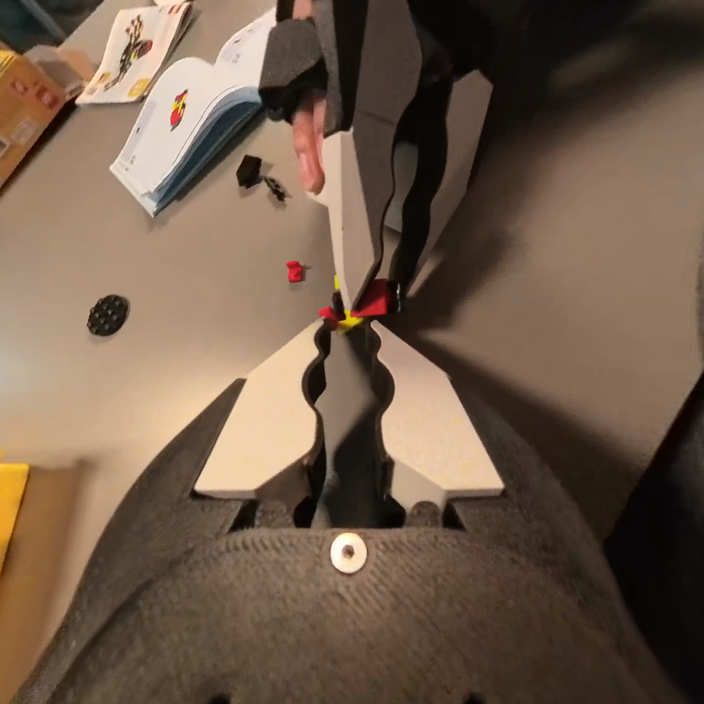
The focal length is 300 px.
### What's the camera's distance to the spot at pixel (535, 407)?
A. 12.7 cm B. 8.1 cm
A

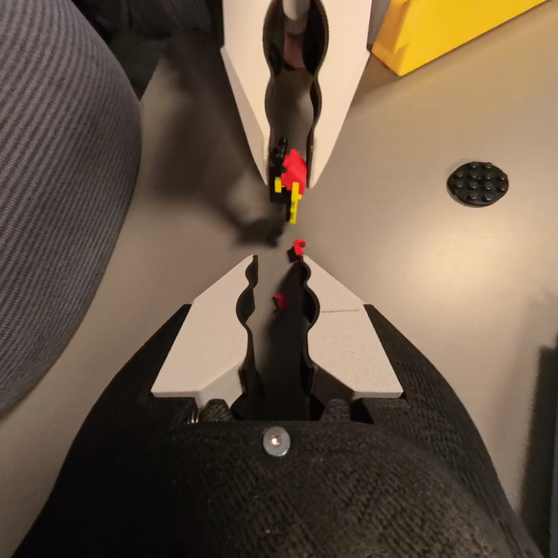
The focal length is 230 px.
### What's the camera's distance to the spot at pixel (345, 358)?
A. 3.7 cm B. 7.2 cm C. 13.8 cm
B

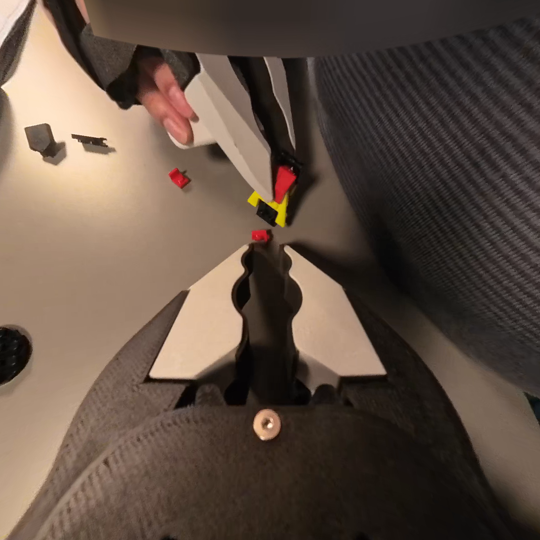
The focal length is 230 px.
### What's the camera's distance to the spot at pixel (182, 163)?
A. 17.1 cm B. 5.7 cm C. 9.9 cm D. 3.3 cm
A

